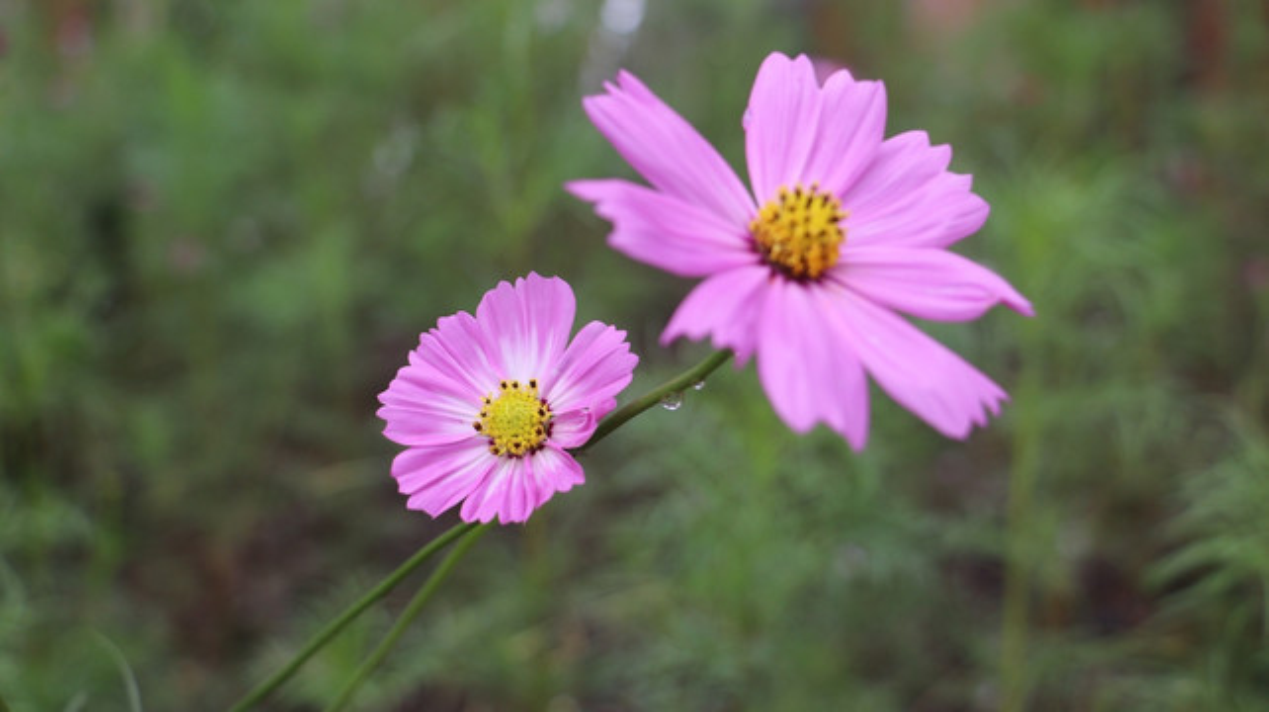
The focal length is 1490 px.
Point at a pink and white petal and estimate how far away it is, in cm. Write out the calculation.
Position in the image: (926, 283)
Endpoints: (837, 266), (1030, 303)
Size in the image = √((1030 - 837)² + (303 - 266)²) = 197 px
Real size ≈ 2.8 cm
Depth = focal length · real size / size in the image = 1490 · 2.8 / 197 = 21.2 cm
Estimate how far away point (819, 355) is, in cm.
19.4
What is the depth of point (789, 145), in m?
0.229
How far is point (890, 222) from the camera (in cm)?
22.7
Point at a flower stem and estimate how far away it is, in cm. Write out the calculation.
Position in the image: (657, 396)
Endpoints: (574, 449), (730, 351)
Size in the image = √((730 - 574)² + (449 - 351)²) = 184 px
Real size ≈ 2.5 cm
Depth = focal length · real size / size in the image = 1490 · 2.5 / 184 = 20.2 cm
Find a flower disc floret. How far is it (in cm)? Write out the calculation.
Position in the image: (801, 232)
Endpoints: (763, 258), (841, 202)
Size in the image = √((841 - 763)² + (258 - 202)²) = 96 px
Real size ≈ 1.4 cm
Depth = focal length · real size / size in the image = 1490 · 1.4 / 96 = 21.7 cm
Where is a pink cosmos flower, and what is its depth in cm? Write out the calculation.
Position in the image: (809, 244)
Endpoints: (607, 89), (1003, 394)
Size in the image = √((1003 - 607)² + (394 - 89)²) = 500 px
Real size ≈ 7.2 cm
Depth = focal length · real size / size in the image = 1490 · 7.2 / 500 = 21.5 cm
